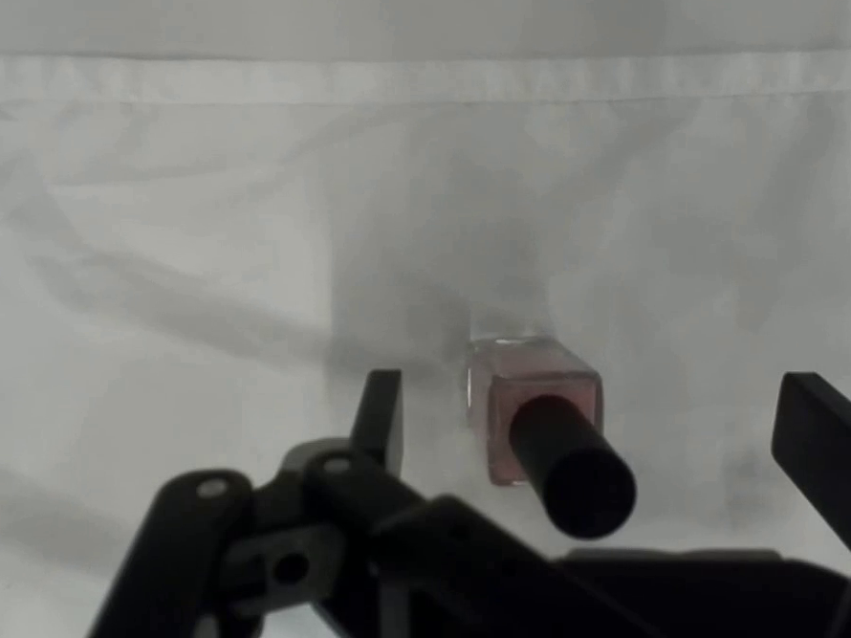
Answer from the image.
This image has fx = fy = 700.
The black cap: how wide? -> 0.6 in
